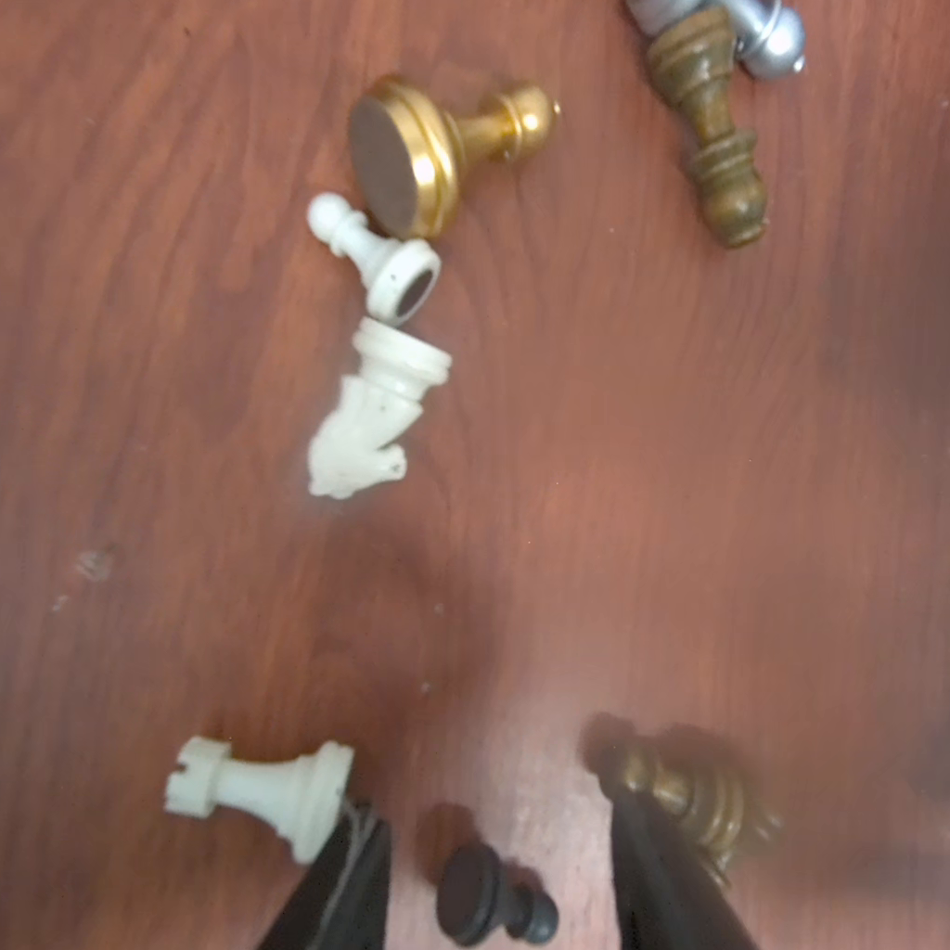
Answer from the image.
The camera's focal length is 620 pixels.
(1) Tell me how to nudge the arm so it's aiming right at the black pawn @ 480,905. Roughly is fine. Don't use digits.
Solution: left by one centimetre, down by three centimetres
